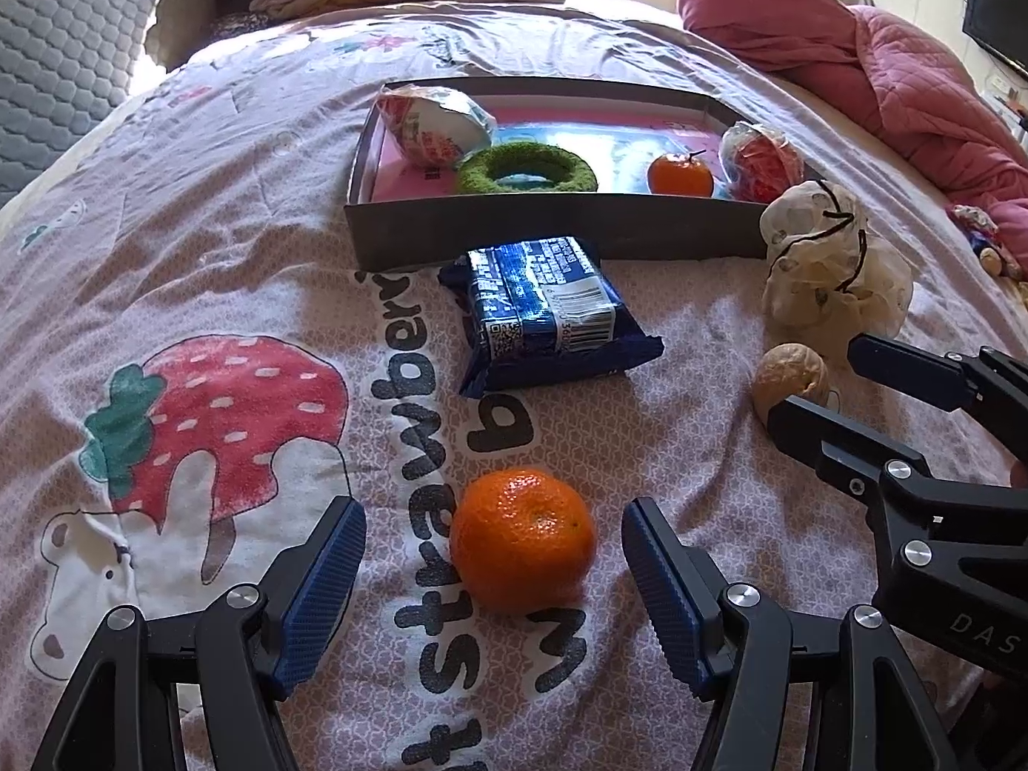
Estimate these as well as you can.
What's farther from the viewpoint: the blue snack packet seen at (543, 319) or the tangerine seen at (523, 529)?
The blue snack packet
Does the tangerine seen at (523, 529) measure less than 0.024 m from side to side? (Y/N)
N
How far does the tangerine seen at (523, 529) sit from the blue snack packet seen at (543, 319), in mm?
~67 mm
